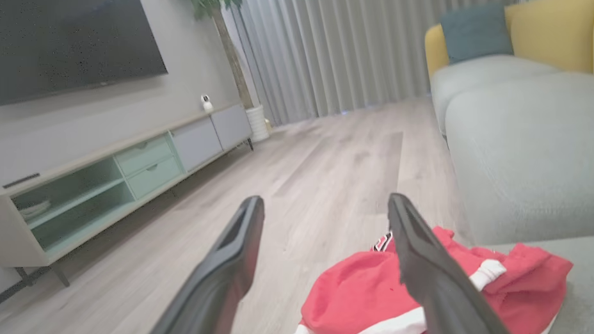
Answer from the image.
Prompt: Could you work out the distance between the wooden floor at [324, 164] and the garment at [374, 317] (m)? Number only.
Response: 1.84

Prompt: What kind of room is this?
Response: It looks like a living room.

Prompt: At what distance from the camera does the spot at pixel [381, 164] appear (m)? Number only.
Response: 1.84

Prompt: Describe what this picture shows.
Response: A gripper with two dark fingers is in front of a crumpled red and white piece of clothing, with a long low cabinet, a dark wall-mounted screen, a potted plant, curtains and a sofa around it.

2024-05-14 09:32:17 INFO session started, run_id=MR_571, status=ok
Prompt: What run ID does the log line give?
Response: The run ID is MR_571.

Prompt: What's the range from the camera to the garment at [374, 317] (m)? Number only.
Response: 0.29

